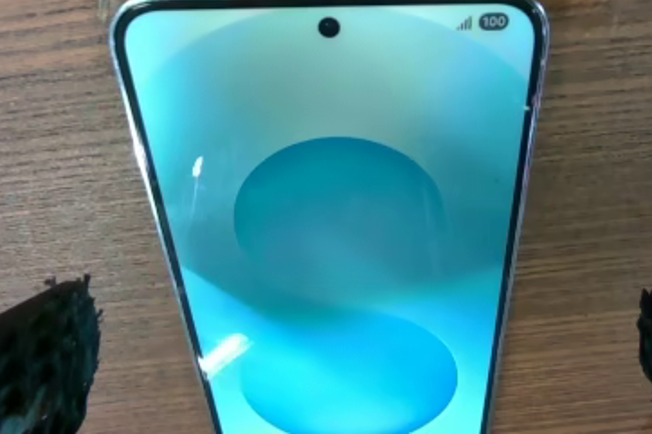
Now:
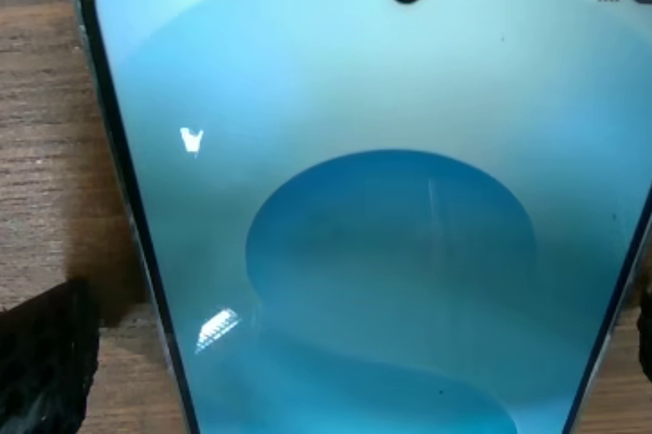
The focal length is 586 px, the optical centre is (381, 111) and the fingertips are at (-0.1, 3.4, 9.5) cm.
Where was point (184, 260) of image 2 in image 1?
[190, 228]
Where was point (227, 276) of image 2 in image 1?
[221, 237]
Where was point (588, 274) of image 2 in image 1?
[484, 225]
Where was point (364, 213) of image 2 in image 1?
[316, 184]
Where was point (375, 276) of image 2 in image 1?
[329, 233]
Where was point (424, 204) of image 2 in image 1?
[357, 176]
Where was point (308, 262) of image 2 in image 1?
[280, 223]
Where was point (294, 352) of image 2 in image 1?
[274, 297]
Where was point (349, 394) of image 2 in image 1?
[319, 331]
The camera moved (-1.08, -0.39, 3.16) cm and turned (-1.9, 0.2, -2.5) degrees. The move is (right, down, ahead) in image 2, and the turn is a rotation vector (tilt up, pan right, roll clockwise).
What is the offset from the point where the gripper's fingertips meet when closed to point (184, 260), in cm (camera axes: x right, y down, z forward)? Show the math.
Same point in image 1: (190, 228)
Lens distortion: small
Without the rotation = (190, 228) rotated by (1.9, -0.2, 2.5) degrees = (184, 200)
Parallax in y = 200 - 260 = -60 px
Pixels from centre = 200 - 111 = 89 px
Depth = (focal length × move down - pixels from centre × move ahead) / parallax = (586 × (-0.39) - 89 × 3.16) / (-60) = (-228.54 - 281.24) / (-60) = -509.78 / (-60) = 8.5 cm
Right of the camera = (x - centre x) × depth / focal length = (184 - 381) × 8.5 / 586 = -2.9 cm
Down from the camera = (y - centre y) × depth / focal length = (260 - 111) × 8.5 / 586 = 2.2 cm
From the fingertips = (right, down, depth) - fingertips = (-2.9, 2.2, 8.5) - (-0.1, 3.4, 9.5) = (-2.8, -1.2, -1.0) cm
Between the fingers? maybe
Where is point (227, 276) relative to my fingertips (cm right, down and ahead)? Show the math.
Same point in image 1: (221, 237)
Lens distortion: small
Without the rotation = (221, 237) rotated by (1.9, -0.2, 2.5) degrees = (215, 210)
Parallax in y = 210 - 276 = -66 px
Pixels from centre = 210 - 111 = 99 px
Depth = (focal length × move down - pixels from centre × move ahead) / parallax = (586 × (-0.39) - 99 × 3.16) / (-66) = (-228.54 - 312.84) / (-66) = -541.38 / (-66) = 8.2 cm
Right of the camera = (x - centre x) × depth / focal length = (227 - 381) × 8.2 / 586 = -2.2 cm
Down from the camera = (y - centre y) × depth / focal length = (276 - 111) × 8.2 / 586 = 2.3 cm
From the fingertips = (right, down, depth) - fingertips = (-2.2, 2.3, 8.2) - (-0.1, 3.4, 9.5) = (-2.1, -1.1, -1.3) cm
Between the fingers? maybe
